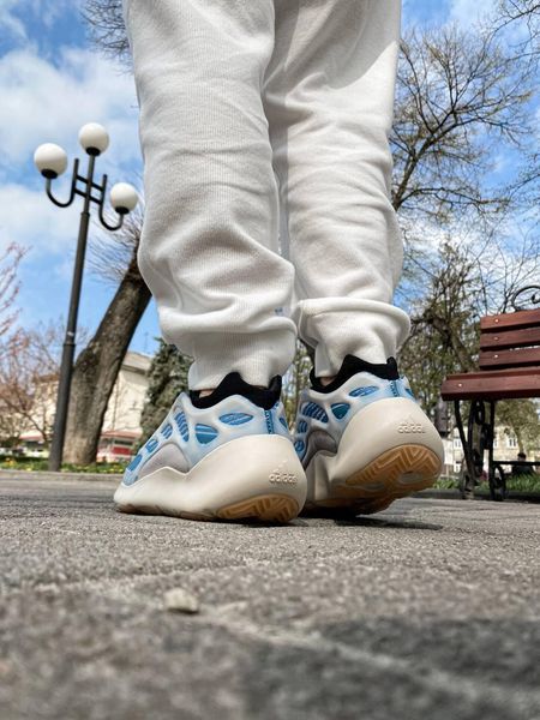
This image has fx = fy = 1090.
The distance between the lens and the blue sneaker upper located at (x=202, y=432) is 93.9 cm.
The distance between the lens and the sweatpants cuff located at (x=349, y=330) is 102.8 cm.
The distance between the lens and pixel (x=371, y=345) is 102.6 cm.
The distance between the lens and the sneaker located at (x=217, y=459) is 91.0 cm.
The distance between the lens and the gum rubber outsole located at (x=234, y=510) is 89.3 cm.
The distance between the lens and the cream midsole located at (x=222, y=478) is 89.4 cm.
